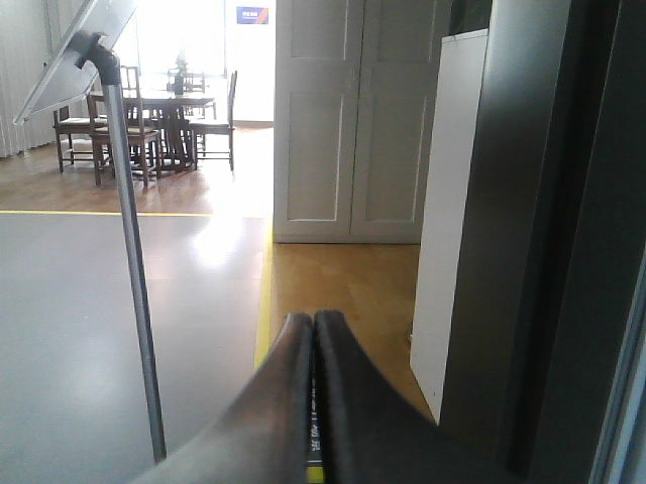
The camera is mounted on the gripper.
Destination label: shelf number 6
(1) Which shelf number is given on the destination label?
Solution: The destination label gives shelf number 6.
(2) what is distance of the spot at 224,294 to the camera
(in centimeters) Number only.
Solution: 219
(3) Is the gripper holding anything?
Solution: No, the gripper does not appear to be holding anything.
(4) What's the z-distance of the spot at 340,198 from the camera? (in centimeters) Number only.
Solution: 268
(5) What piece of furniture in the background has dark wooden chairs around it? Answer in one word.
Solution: Table
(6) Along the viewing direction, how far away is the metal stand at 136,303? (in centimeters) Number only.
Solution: 85
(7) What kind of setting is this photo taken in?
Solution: It is an indoor room with a smooth grey floor, tall cabinets and a dining area in the background.
